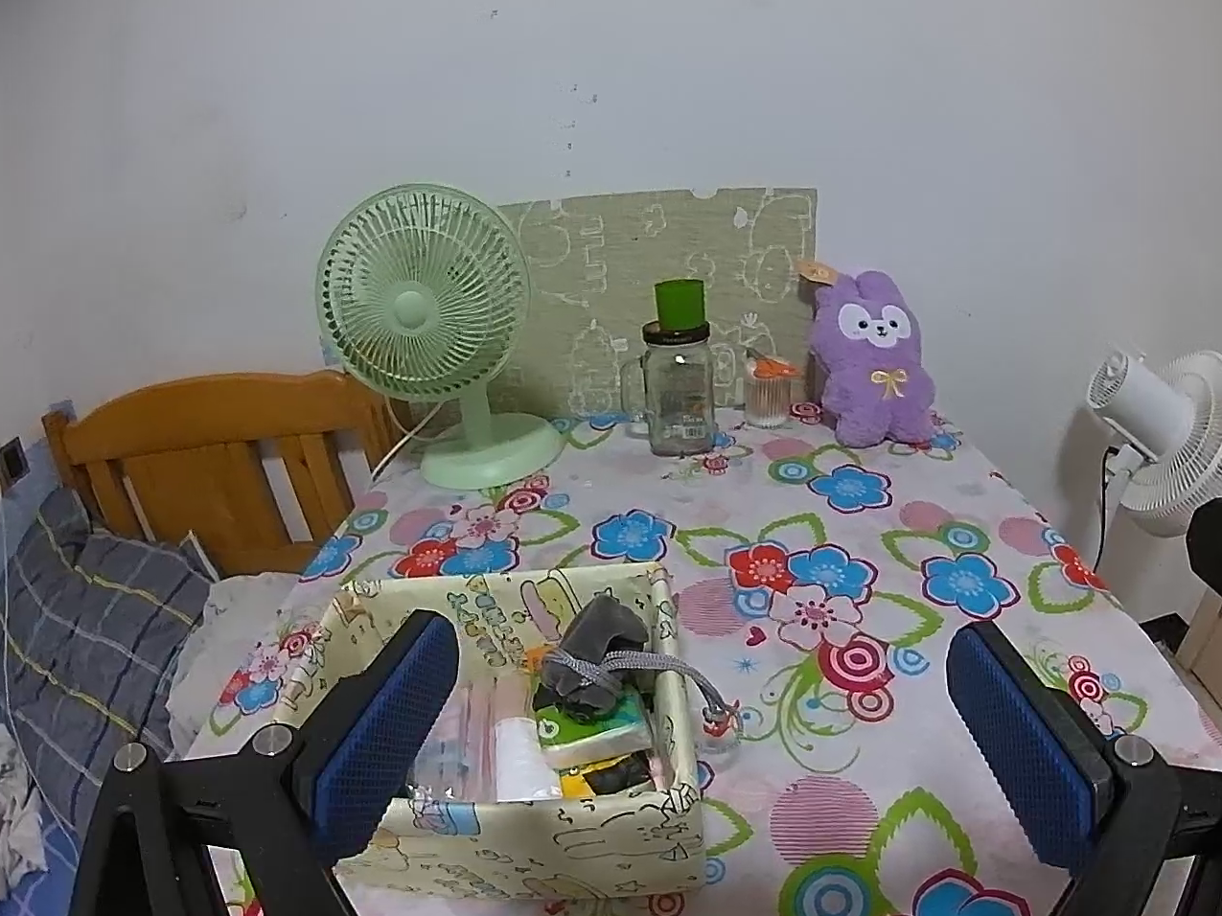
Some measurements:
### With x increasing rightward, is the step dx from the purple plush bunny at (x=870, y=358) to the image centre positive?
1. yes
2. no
2

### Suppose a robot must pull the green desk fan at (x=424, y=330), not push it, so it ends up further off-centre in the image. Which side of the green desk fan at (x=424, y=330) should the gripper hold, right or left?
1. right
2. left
2

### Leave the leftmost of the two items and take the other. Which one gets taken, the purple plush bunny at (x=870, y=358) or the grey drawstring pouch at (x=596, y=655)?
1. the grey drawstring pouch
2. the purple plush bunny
2

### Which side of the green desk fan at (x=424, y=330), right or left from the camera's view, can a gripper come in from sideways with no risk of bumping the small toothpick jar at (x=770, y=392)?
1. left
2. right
1

